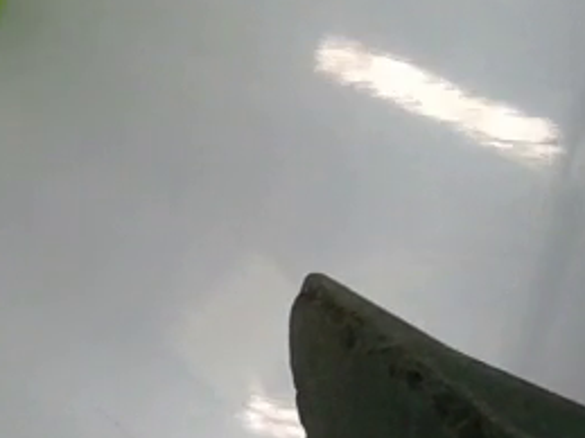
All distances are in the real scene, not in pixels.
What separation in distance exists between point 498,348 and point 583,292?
2.8 centimetres

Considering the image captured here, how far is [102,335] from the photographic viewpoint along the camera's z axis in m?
0.296

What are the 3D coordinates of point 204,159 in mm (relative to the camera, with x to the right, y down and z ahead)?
(-26, -18, 290)

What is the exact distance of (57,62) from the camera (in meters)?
0.285

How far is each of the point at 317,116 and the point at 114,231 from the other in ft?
0.224

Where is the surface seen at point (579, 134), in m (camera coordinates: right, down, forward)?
(0.075, -0.024, 0.292)

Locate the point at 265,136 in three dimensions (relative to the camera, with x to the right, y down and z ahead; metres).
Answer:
(-0.009, -0.024, 0.290)

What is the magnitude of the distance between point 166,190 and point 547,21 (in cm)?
11.4

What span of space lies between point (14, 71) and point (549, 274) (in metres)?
0.163

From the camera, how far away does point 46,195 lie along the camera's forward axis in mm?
290

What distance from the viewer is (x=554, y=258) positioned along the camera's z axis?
29.6cm

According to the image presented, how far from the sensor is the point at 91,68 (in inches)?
11.23

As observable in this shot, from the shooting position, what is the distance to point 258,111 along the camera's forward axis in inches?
11.35

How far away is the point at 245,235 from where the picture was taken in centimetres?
29.4

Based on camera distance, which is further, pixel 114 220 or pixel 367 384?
pixel 114 220

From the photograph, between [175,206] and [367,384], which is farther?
[175,206]

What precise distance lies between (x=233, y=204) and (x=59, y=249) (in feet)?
0.178

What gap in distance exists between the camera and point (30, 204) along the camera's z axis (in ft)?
0.952

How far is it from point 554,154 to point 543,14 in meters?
0.038

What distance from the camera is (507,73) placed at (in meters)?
0.289

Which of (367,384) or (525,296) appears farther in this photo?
(525,296)
